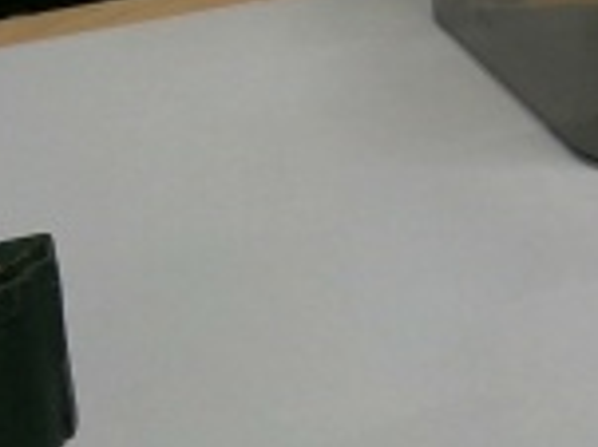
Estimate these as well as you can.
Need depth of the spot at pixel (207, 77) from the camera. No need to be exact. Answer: ~15 inches
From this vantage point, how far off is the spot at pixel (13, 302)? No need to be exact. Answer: ~3 inches
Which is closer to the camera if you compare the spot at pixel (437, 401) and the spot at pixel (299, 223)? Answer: The spot at pixel (437, 401)
